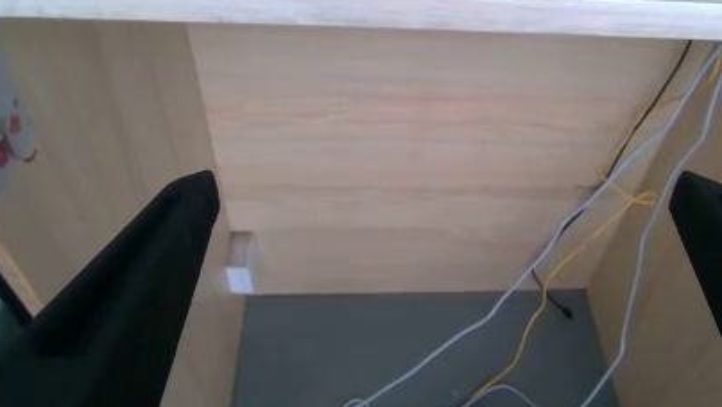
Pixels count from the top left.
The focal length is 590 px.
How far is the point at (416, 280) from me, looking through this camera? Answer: Around 125.5 cm
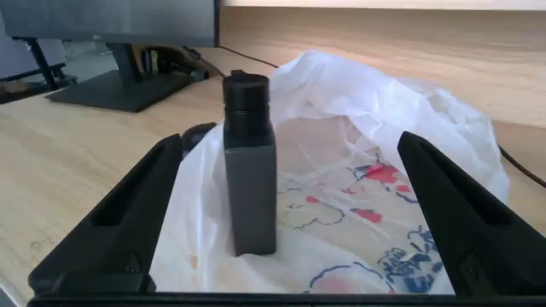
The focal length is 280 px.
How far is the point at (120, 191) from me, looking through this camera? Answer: Around 8.6 cm
